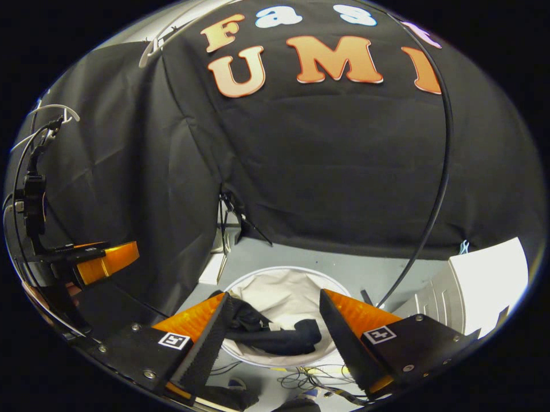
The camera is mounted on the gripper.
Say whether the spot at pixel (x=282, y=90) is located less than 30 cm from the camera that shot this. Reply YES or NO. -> NO.
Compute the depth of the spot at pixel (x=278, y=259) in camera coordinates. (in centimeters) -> Roughly 119 cm from the viewpoint.
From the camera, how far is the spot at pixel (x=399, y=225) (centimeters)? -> It's about 87 cm away.
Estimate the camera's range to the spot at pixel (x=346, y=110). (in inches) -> I'd estimate 24 in.
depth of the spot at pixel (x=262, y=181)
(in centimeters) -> Estimated at 101 cm.
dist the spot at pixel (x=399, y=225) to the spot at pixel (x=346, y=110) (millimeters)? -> It comes to 747 mm.
